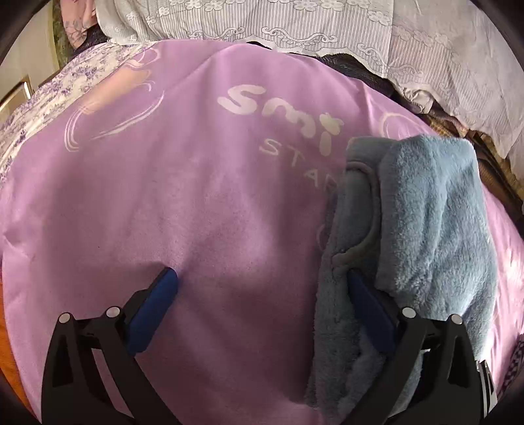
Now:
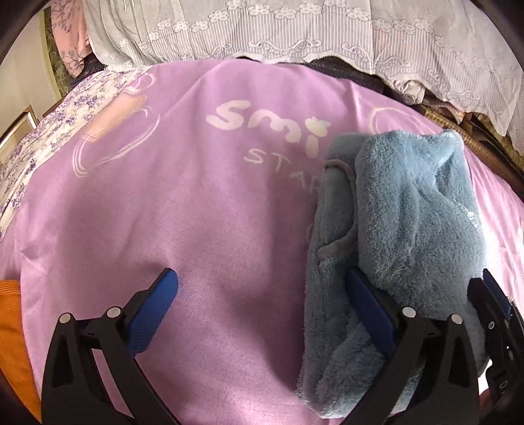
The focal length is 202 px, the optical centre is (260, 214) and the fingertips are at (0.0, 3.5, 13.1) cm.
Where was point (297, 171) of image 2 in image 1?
[311, 169]
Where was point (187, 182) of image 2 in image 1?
[195, 168]
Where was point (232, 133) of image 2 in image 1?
[244, 118]
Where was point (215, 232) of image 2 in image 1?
[227, 230]
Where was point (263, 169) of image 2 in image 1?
[278, 162]
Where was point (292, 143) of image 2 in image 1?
[307, 137]
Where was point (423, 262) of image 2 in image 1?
[438, 281]
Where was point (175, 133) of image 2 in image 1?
[181, 112]
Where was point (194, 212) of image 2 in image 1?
[202, 204]
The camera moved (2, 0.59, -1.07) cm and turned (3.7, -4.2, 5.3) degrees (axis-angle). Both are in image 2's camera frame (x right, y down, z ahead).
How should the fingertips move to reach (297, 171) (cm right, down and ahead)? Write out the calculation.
Match in image 1: (311, 169)
Lens distortion: small
Without the rotation = (311, 169) rotated by (-3.7, 4.2, -5.3) degrees = (322, 177)
Shift in x = 322 - 297 = 25 px
Pixels from centre = 322 - 260 = 62 px
Depth = (focal length · move right - pixels from centre · move ahead) / shift = (202 · 2 - 62 · (-1.07)) / 25 = (404 - (-66.34)) / 25 = 470.34 / 25 = 18.8 cm
Right of the camera = (x - centre x) · depth / focal length = (297 - 260) · 18.8 / 202 = 3.4 cm
Down from the camera = (y - centre y) · depth / focal length = (171 - 214) · 18.8 / 202 = -4.0 cm
From the fingertips = (right, down, depth) - fingertips = (3.4, -4.0, 18.8) - (0.0, 3.5, 13.1) = (3.4, -7.5, 5.7) cm
Is that point where the fingertips would close? no
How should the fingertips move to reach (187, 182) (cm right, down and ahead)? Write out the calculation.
Match in image 1: (195, 168)
Lens distortion: small
Without the rotation = (195, 168) rotated by (-3.7, 4.2, -5.3) degrees = (208, 188)
Shift in x = 208 - 187 = 21 px
Pixels from centre = 208 - 260 = -52 px
Depth = (focal length · move right - pixels from centre · move ahead) / shift = (202 · 2 - (-52) · (-1.07)) / 21 = (404 - 55.64) / 21 = 348.36 / 21 = 16.6 cm
Right of the camera ≈ -6.4 cm
Down from the camera ≈ -2.8 cm
From the fingertips = (right, down, depth) - fingertips = (-6.4, -2.8, 16.6) - (0.0, 3.5, 13.1) = (-6.4, -6.3, 3.5) cm
Is that point where the fingertips would close? no
